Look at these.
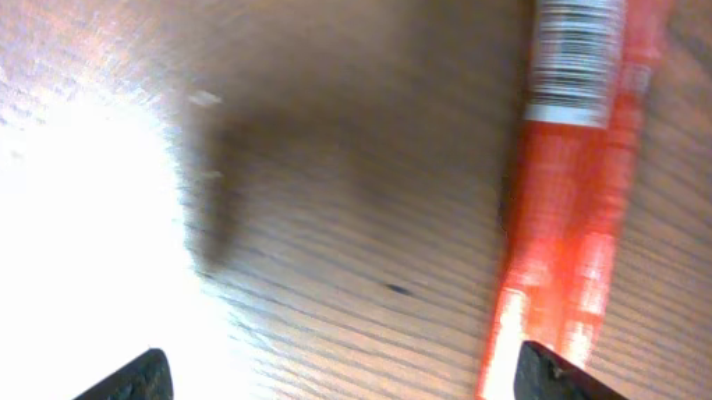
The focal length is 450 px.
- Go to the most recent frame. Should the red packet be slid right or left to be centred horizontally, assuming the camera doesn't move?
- Left.
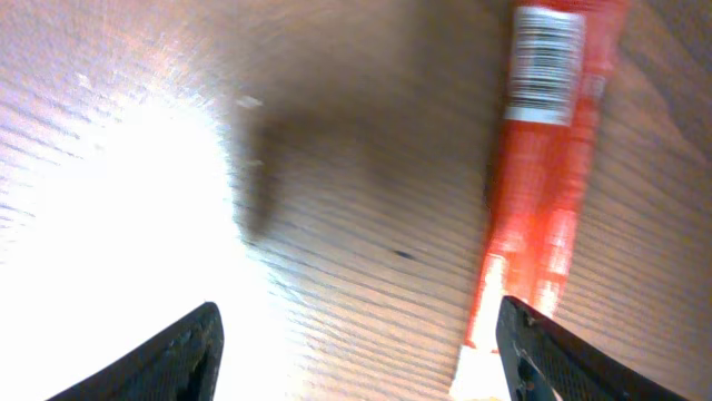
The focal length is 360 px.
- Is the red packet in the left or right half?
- Right.
